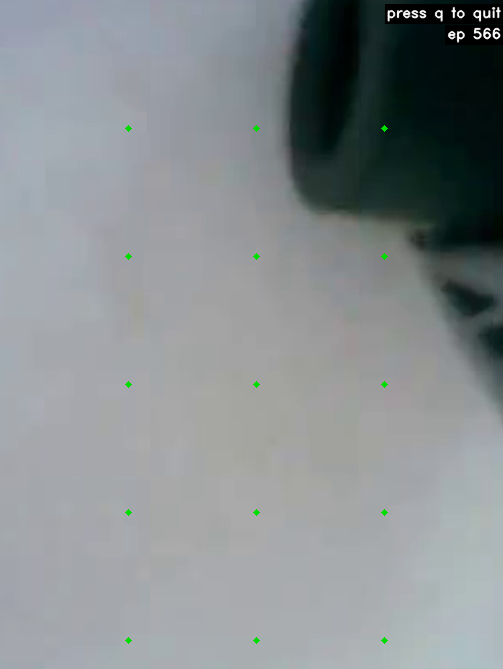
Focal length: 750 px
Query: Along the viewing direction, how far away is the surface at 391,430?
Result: 0.139 m.
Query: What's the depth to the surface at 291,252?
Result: 0.147 m.
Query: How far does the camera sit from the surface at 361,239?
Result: 0.145 m.
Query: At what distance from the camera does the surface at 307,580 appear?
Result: 0.136 m.
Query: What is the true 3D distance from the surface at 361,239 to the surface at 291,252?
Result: 0.014 m.
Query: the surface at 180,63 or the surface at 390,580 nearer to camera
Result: The surface at 390,580.
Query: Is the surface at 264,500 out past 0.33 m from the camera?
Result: No.
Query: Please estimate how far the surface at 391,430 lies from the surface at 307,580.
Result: 0.032 m.
